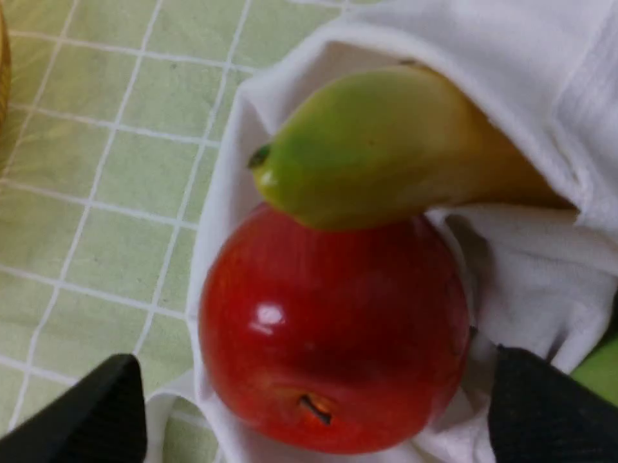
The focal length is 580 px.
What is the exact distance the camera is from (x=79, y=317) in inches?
9.98

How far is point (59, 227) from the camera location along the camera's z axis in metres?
0.264

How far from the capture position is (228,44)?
27.7 cm

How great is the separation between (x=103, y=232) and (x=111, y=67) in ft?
0.270

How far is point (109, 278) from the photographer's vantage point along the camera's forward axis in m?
0.257

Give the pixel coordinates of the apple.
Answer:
(333, 328)

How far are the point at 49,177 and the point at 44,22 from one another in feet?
0.272

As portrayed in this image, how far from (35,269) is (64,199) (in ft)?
0.114

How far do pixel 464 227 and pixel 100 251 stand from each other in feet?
0.522

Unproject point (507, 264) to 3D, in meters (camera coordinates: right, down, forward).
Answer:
(0.067, 0.011, 0.200)

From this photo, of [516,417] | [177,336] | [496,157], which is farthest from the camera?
[177,336]

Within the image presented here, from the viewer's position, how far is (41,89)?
281 mm

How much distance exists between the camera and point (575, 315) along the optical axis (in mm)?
196

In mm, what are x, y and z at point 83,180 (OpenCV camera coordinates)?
(-105, -24, 268)

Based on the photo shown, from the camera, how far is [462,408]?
0.198 metres

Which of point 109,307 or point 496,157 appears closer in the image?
point 496,157

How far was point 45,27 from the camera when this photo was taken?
0.290 m

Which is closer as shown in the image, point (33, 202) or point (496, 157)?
point (496, 157)

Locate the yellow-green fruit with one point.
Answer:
[374, 147]
